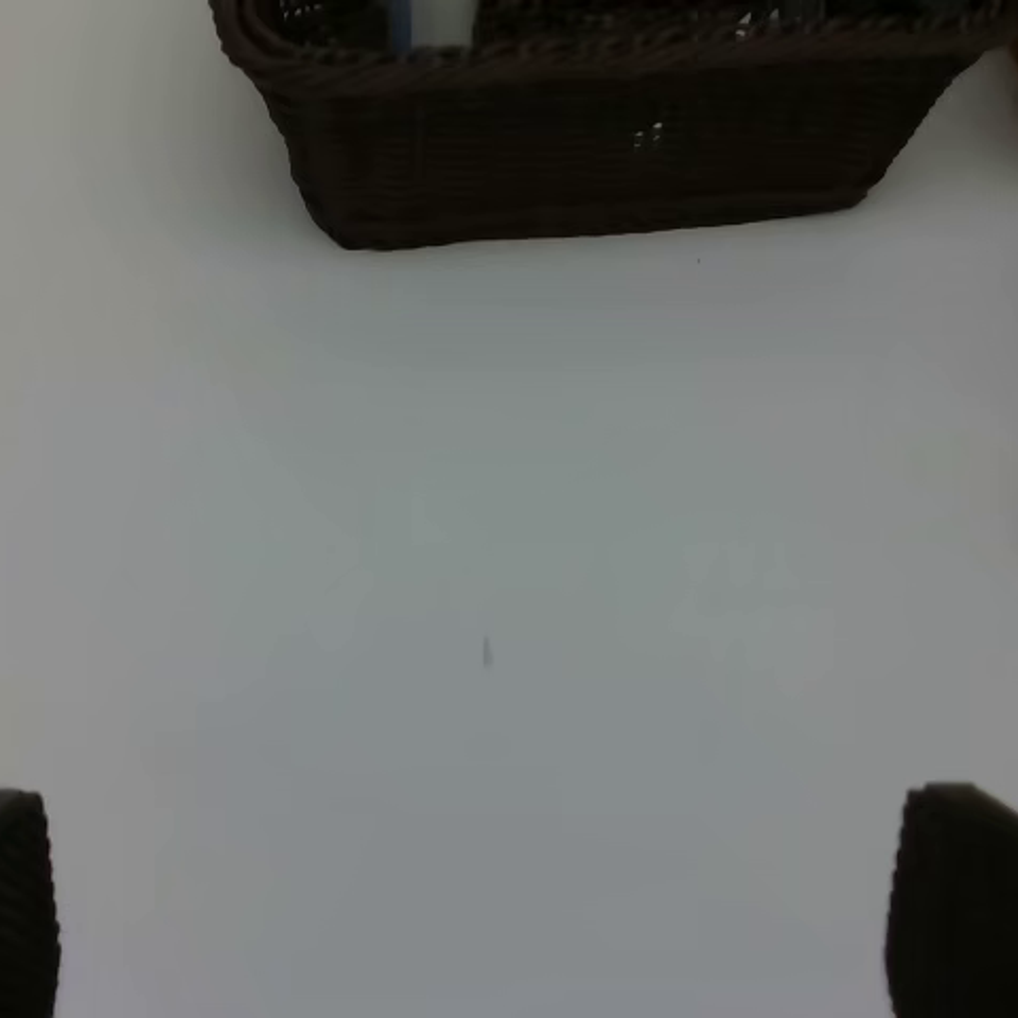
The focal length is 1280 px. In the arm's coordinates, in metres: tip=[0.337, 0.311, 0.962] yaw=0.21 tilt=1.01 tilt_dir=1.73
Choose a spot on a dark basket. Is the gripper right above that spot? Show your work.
Dark basket: pixel (597, 147)
Where the gripper would land: below the image
Error right in the image ~ 0.078 m
Error up in the image ~ 0.352 m
Image right, in the arm's axes = (cos(yaw), sin(yaw)) = (cos(0.21), sin(0.21)) = (0.978, 0.208)
Image up, in the arm's axes = (-sin(yaw), cos(yaw)) = (-0.208, 0.978)
Move = error right * image right + error up * image up = 0.078 * (0.978, 0.208) + 0.352 * (-0.208, 0.978) = (0.003, 0.360) m
Goal = tip + move = (0.337, 0.311) + (0.003, 0.360) = (0.340, 0.671) m
Distance to move = sqrt(0.003**2 + 0.360**2) = 0.360 m
Lined up (within 0.02 m)? 0.360 >= 0.02, so no
